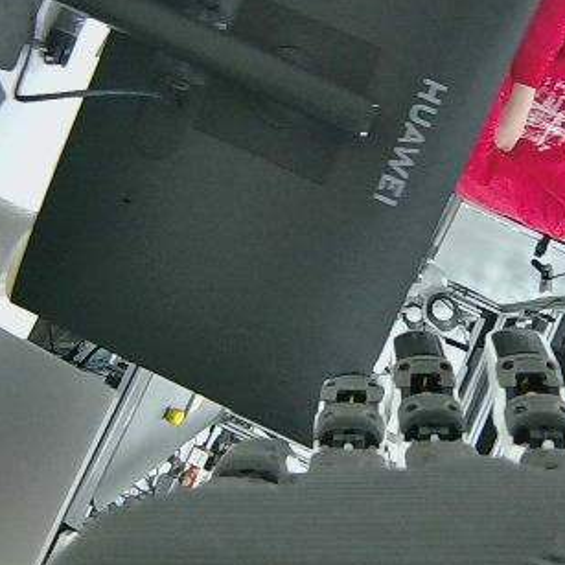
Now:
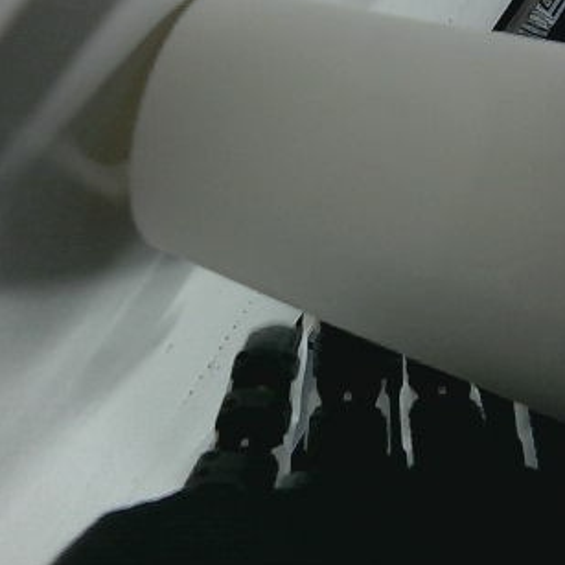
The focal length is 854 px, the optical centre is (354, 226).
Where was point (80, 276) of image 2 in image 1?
out of view
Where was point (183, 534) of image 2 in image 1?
on the gripper
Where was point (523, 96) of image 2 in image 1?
out of view
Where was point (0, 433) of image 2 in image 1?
out of view
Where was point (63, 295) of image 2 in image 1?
out of view
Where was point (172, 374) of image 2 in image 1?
out of view
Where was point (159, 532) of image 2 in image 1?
on the gripper
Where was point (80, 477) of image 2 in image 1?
out of view
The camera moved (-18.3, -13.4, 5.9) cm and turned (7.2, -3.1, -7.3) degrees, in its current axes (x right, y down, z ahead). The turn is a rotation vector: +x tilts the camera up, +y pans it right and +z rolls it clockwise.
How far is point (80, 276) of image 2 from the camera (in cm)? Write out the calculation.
In image 1: out of view, so can't triangulate
Estimated depth ~ 18.1 cm
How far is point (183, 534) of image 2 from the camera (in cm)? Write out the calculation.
In image 1: it moves with the camera, so can't triangulate
Estimated depth ~ 10.0 cm
